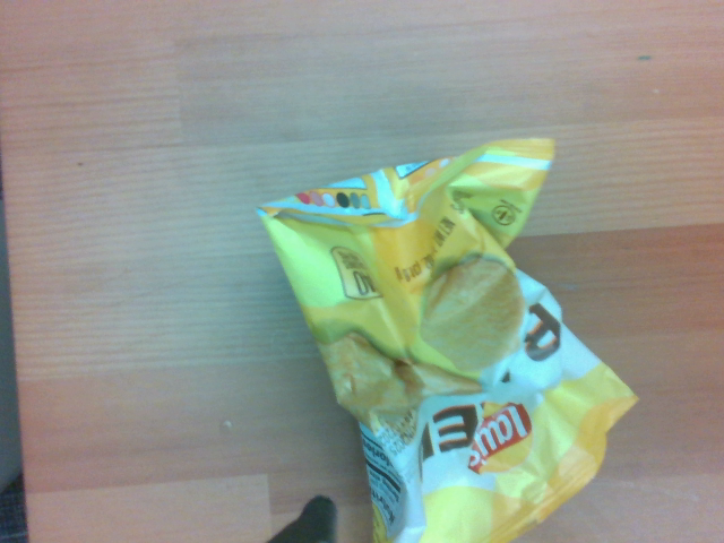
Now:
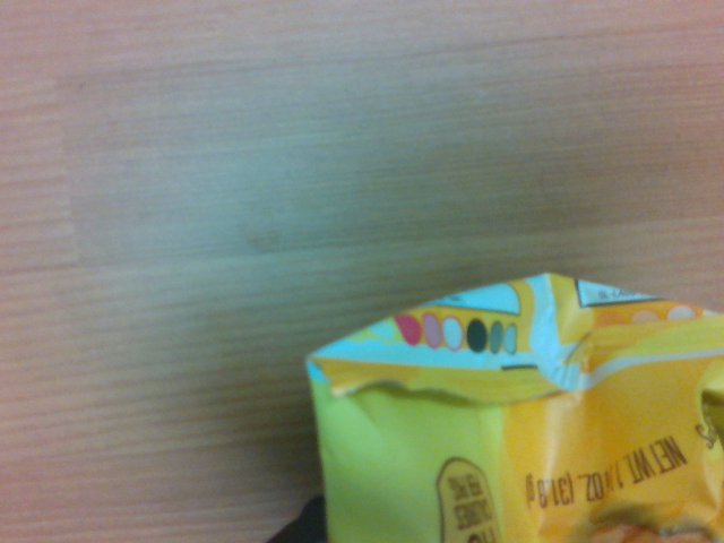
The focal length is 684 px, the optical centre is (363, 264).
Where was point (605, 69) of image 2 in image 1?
[484, 42]
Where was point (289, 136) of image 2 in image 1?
[305, 75]
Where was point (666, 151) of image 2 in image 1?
[520, 88]
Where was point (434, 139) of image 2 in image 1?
[388, 79]
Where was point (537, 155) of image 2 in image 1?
[447, 89]
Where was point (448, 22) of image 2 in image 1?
[396, 14]
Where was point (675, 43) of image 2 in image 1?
[524, 28]
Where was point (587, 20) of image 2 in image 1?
[474, 15]
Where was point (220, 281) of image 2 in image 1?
[264, 157]
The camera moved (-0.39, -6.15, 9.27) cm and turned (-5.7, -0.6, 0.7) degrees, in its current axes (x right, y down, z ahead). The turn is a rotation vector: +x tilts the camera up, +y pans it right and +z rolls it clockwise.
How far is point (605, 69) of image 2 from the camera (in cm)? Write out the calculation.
In image 1: (484, 42)
Lens distortion: small
Corrected for the turn = (484, 42) rotated by (5.7, 0.6, -0.7) degrees = (493, -38)
Parallax in x = 493 - 605 = -112 px
Pixels from centre = 493 - 363 = 130 px
Depth = (focal length * move right - pixels from centre * move ahead) / parallax = (684 * (-0.39) - 130 * 9.27) / (-112) = (-266.76 - 1205.1) / (-112) = -1471.86 / (-112) = 13.1 cm
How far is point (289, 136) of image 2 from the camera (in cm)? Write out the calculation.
In image 1: (305, 75)
Lens distortion: small
Corrected for the turn = (305, 75) rotated by (5.7, 0.6, -0.7) degrees = (308, 0)
Parallax in y = 0 - 136 = -136 px
Pixels from centre = 0 - 264 = -264 px
Depth = (focal length * move down - pixels from centre * move ahead) / parallax = (684 * (-6.15) - (-264) * 9.27) / (-136) = (-4206.6 - (-2447.28)) / (-136) = -1759.32 / (-136) = 12.9 cm
